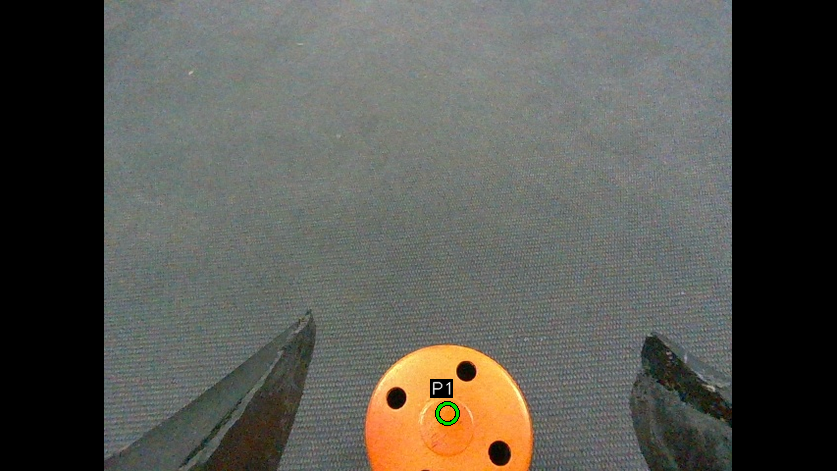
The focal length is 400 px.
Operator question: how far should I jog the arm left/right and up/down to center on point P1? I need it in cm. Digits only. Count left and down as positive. (0.3, 2.4)
